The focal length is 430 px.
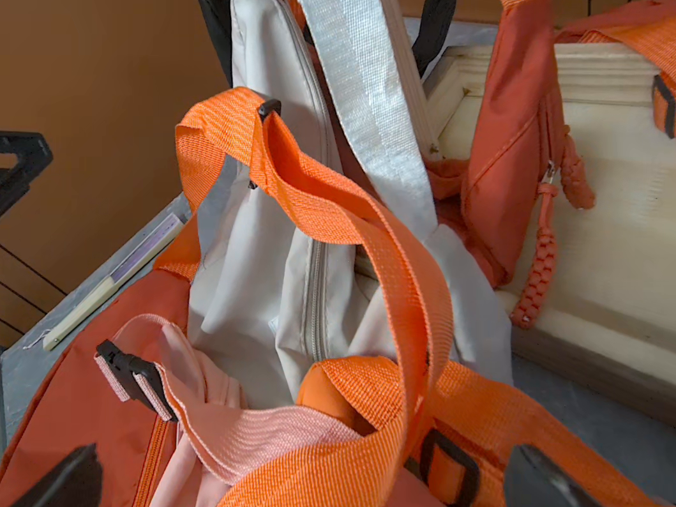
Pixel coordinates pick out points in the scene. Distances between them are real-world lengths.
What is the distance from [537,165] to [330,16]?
0.150 metres

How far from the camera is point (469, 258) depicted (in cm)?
22.2

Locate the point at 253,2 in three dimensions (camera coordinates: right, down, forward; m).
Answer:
(-0.048, -0.132, 0.230)

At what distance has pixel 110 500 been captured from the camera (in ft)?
0.993

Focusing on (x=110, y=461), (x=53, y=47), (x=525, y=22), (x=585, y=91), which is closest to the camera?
(x=525, y=22)

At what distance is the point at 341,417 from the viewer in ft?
0.648

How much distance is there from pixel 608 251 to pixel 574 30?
0.692 ft

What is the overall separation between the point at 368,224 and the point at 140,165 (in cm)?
51.7

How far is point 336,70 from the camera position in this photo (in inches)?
7.27

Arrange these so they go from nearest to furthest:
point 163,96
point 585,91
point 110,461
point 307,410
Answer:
point 307,410 → point 110,461 → point 585,91 → point 163,96

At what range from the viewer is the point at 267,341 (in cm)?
31.9

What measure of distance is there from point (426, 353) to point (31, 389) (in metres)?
0.499

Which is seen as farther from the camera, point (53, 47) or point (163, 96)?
point (163, 96)

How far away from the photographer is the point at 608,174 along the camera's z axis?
34.3 centimetres

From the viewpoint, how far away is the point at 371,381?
192 millimetres

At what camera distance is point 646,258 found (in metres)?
0.301

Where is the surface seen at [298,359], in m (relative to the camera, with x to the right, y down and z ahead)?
(-0.026, 0.060, 0.269)

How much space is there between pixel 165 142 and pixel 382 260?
529 mm

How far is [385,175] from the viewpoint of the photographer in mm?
200

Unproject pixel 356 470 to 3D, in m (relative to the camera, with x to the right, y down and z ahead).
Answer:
(0.005, 0.065, 0.146)

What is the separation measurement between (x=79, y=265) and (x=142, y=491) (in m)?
0.390

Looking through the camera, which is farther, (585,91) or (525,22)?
(585,91)

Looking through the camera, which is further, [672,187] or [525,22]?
[672,187]
